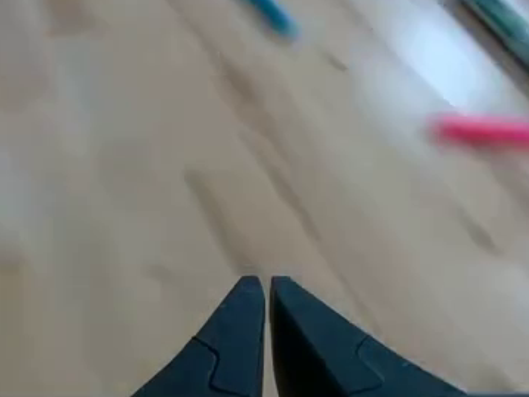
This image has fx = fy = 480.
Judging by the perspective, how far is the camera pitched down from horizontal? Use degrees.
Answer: About 55°
